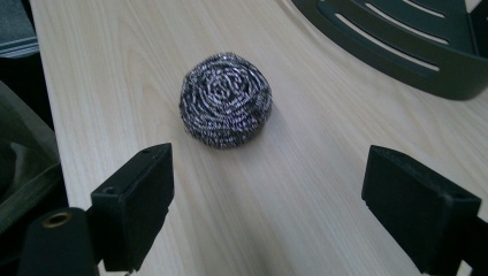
Prompt: Which is at less depth: the round steel-wool scourer or the dark fan-shaped corner rack?
Response: round steel-wool scourer

Prompt: Give your best guess for how wide the round steel-wool scourer is. Use cm.
Response: 5.9

